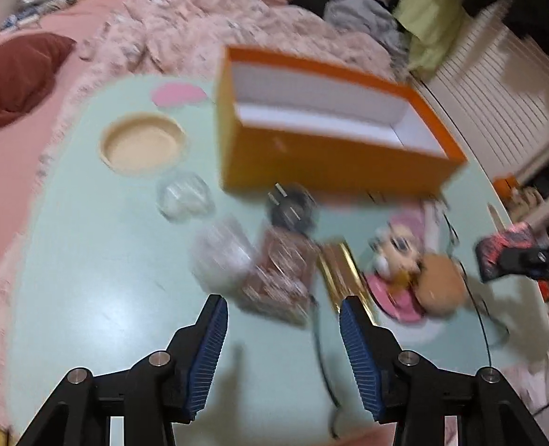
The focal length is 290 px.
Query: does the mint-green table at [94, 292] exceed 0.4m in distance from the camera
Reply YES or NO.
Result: NO
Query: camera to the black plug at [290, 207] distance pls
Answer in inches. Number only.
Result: 8.1
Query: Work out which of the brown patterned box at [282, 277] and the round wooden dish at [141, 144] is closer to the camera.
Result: brown patterned box
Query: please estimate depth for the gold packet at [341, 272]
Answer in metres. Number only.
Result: 0.194
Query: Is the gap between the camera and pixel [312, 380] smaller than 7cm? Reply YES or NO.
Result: NO
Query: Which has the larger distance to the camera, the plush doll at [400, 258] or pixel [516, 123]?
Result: pixel [516, 123]
